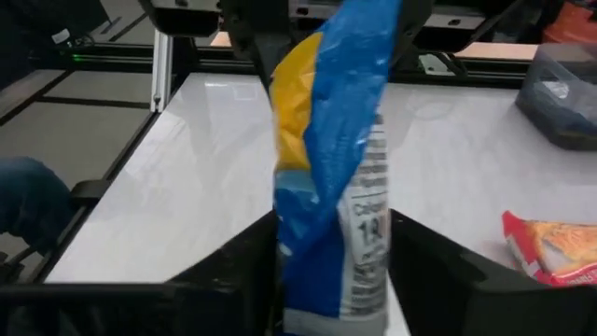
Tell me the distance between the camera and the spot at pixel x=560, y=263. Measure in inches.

~9.3 inches.

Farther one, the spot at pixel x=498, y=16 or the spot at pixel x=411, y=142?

The spot at pixel x=411, y=142.

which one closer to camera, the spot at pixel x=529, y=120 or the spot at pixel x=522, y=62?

The spot at pixel x=529, y=120.

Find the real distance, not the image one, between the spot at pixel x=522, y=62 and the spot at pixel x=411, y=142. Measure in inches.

~11.8 inches.

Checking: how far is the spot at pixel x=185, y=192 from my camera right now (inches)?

~12.8 inches.

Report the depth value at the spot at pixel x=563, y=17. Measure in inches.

~85.6 inches.

